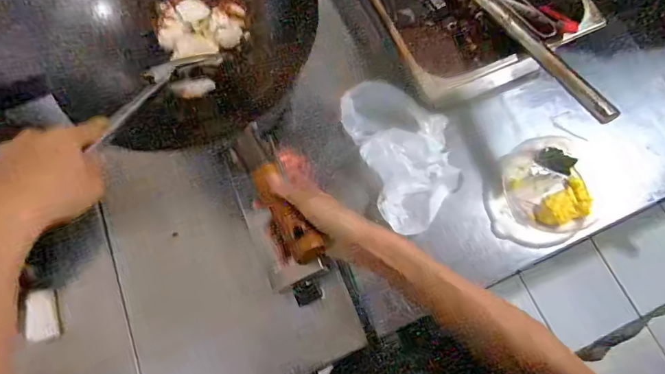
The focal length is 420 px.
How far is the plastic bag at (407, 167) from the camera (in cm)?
73.7
